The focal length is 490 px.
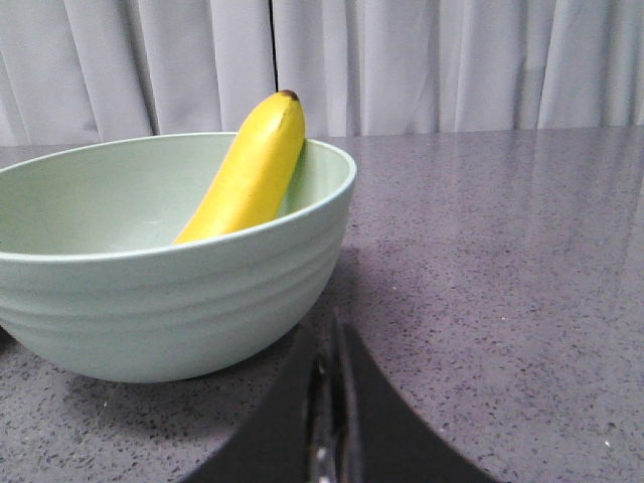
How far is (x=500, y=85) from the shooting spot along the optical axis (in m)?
0.726

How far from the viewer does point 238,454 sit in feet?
0.221

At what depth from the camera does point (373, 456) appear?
6.6 centimetres

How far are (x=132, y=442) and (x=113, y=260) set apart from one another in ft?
0.326

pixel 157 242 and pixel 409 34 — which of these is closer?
pixel 157 242

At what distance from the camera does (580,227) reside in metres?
0.405

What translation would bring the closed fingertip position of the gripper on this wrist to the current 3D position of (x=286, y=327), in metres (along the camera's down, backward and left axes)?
(0.013, -0.113, 0.018)

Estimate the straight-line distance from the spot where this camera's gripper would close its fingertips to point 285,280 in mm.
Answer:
89

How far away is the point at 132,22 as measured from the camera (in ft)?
2.368

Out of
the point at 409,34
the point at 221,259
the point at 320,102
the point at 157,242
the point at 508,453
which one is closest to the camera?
the point at 221,259

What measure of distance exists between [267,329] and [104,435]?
0.292ft

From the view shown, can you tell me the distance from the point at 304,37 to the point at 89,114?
35.2cm

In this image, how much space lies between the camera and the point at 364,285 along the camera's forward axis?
1.097 feet

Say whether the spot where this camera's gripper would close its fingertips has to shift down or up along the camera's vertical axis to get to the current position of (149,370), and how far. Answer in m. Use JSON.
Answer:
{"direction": "down", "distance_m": 0.026}

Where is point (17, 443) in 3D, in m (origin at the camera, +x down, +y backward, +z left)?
(0.095, -0.222, 0.134)

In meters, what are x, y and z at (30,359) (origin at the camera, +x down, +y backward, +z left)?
(0.072, -0.280, 0.161)

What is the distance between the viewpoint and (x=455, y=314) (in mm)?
298

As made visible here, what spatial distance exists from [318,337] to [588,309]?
0.820 feet

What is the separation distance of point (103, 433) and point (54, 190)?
0.499 feet

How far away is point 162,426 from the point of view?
227mm

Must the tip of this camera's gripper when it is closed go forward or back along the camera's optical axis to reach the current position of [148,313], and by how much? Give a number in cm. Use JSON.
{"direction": "forward", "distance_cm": 6.5}

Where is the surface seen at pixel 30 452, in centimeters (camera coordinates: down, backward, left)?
(9.7, -21.8, 12.6)

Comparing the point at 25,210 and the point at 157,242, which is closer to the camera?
the point at 25,210

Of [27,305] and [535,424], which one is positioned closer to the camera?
[27,305]

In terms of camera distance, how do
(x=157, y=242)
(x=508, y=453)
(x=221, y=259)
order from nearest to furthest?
(x=221, y=259)
(x=508, y=453)
(x=157, y=242)

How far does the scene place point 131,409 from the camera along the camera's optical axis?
9.39 inches
